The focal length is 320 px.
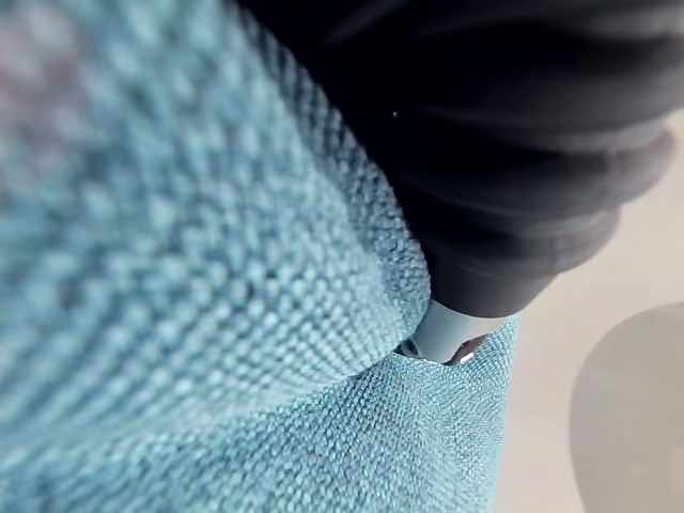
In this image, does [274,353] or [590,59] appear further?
[274,353]

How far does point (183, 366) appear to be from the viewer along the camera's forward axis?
0.061 metres

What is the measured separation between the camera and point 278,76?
0.189ft

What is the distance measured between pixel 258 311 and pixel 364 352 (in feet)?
0.137

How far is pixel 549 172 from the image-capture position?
6.5cm

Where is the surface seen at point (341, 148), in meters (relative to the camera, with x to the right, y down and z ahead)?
(-0.002, -0.027, 0.072)

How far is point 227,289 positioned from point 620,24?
0.075 m

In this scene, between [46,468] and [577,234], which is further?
[577,234]

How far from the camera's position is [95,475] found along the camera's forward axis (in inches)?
2.37

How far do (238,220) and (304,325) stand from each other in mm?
29

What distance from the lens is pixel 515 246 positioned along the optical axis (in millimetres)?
86

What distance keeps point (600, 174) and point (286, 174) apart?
0.203 feet

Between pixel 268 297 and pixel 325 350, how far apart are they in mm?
26

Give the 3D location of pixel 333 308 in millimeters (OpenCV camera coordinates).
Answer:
(-4, 11, 80)

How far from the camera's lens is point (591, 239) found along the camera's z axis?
0.087 m

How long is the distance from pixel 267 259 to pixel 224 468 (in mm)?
56

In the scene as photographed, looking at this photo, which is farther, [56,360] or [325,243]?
[325,243]

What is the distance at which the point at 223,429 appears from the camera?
81 millimetres

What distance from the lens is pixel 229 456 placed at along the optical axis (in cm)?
8.3

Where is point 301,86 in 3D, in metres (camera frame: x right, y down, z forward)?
(-0.009, -0.034, 0.061)

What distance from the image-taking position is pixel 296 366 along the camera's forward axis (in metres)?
0.081
